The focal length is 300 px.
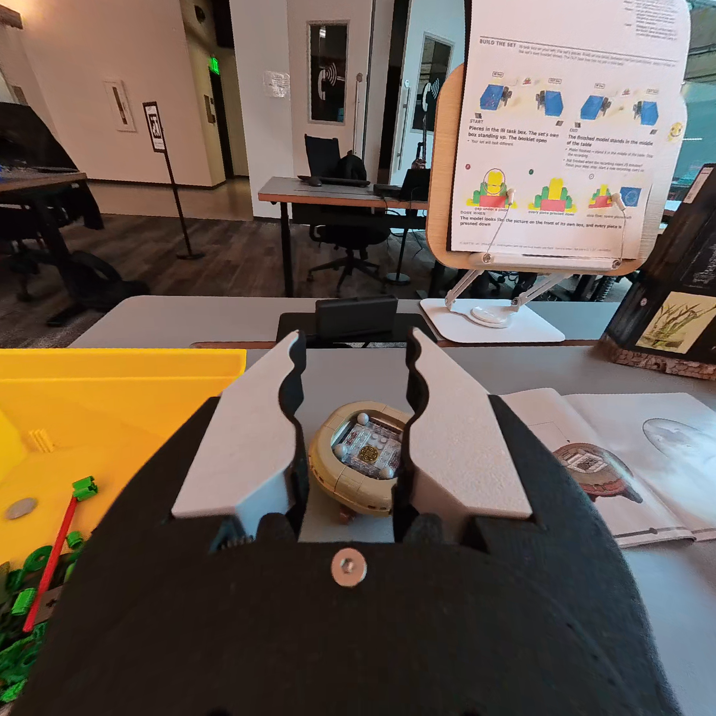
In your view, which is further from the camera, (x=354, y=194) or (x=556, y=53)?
(x=354, y=194)

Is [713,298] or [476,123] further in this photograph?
[713,298]

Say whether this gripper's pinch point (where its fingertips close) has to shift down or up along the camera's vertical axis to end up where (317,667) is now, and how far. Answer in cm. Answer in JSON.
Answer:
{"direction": "down", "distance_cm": 5.6}

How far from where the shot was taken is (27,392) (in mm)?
242

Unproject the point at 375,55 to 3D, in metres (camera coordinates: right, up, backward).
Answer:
(0.199, 3.411, -3.382)

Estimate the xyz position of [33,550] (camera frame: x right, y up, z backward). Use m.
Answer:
(-0.224, -0.133, -0.208)

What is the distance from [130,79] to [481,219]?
23.164 feet

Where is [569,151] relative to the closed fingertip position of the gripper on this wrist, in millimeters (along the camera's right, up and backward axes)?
(273, 252, -234)

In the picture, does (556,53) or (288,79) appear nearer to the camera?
(556,53)

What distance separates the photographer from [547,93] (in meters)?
0.37

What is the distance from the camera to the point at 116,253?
2.77 meters

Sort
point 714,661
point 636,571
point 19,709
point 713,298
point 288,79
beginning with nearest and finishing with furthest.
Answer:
point 19,709, point 714,661, point 636,571, point 713,298, point 288,79

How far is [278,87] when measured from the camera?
3.43 m

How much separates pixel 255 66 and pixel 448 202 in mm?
4394

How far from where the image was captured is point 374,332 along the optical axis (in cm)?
49.0

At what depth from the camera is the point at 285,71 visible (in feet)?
10.99

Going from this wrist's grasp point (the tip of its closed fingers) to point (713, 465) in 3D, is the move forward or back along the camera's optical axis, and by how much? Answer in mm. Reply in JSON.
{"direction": "forward", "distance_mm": 163}

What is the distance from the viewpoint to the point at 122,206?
4.25 meters

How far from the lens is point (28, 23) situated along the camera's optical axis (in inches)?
173.14

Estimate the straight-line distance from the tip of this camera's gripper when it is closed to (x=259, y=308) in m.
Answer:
0.43

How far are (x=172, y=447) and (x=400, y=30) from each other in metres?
4.85

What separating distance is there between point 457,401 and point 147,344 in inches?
18.28

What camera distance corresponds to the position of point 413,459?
72 mm

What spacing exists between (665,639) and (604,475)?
12.0 cm

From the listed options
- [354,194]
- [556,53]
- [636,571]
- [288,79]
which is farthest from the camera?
[288,79]

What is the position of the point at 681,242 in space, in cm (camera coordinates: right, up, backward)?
(41.1, 14.6, -38.2)

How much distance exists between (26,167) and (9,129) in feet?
1.41
